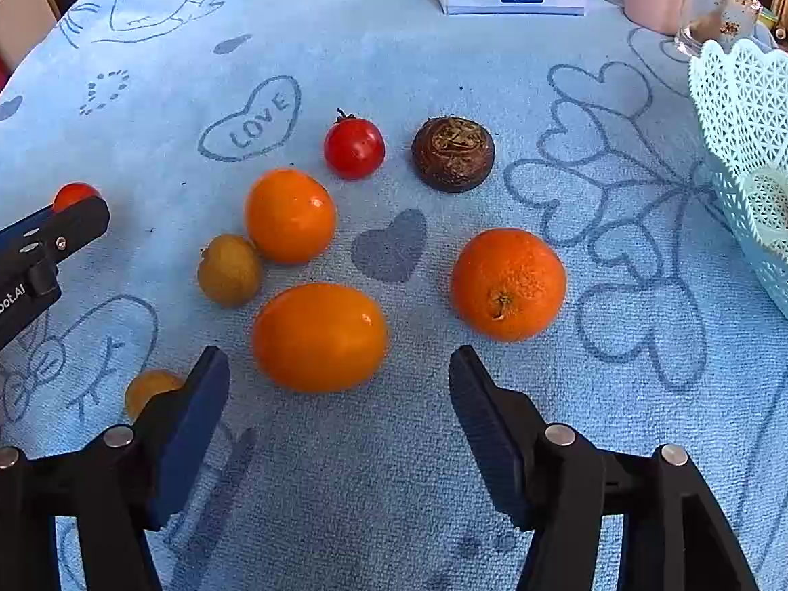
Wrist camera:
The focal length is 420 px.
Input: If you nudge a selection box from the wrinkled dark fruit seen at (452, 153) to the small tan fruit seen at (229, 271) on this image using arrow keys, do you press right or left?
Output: left
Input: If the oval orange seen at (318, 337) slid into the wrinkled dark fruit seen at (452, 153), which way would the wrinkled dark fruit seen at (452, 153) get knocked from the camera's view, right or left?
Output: right
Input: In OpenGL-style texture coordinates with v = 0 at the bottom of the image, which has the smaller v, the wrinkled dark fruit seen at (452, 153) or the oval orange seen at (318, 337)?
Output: the oval orange
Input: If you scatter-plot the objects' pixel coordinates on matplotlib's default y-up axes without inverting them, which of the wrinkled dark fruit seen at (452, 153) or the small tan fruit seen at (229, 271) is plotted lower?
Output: the wrinkled dark fruit
